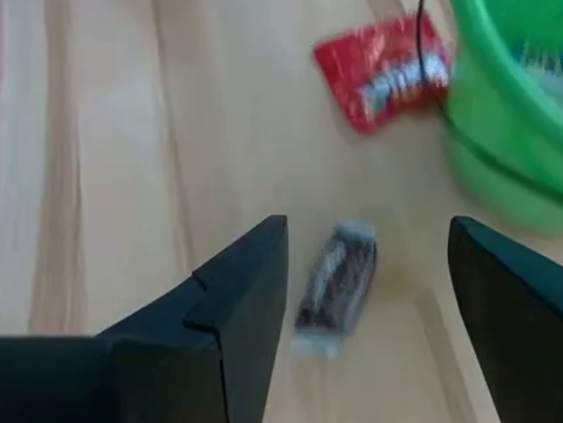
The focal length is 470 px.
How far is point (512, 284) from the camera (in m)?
0.08
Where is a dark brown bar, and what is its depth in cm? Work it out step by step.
Location: (334, 277)
Opposite edges: (308, 279), (365, 298)
Apparent size = sqrt((365 - 308)^2 + (298 - 279)^2) = 60 px
Real size ≈ 3.1 cm
Distance from the camera = focal length * real size / apparent size = 470 * 3.1 / 60 = 24.3 cm
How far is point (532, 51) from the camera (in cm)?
27.1
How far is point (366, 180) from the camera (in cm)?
26.9
